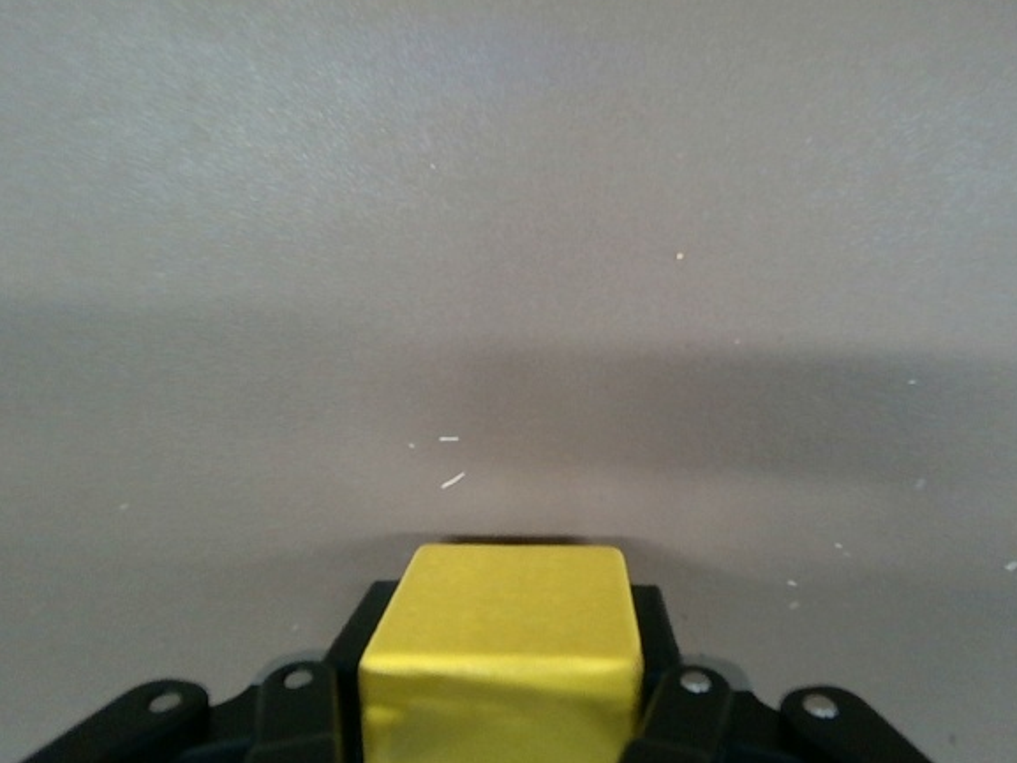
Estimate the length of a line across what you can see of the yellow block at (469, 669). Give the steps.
Actual size ≈ 4.9 cm
Edge pixels: (360, 669), (640, 669)
Size in pixels = 640 - 360 = 280 px
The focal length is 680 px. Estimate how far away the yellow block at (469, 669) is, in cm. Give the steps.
Distance from the camera = focal length × actual size / size in pixels = 680 × 4.9 / 280 = 11.9 cm
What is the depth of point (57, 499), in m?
0.170
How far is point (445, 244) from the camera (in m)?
0.162
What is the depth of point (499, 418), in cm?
16.9
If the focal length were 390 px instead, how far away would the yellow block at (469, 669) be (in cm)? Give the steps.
Distance from the camera = focal length × actual size / size in pixels = 390 × 4.9 / 280 = 6.8 cm
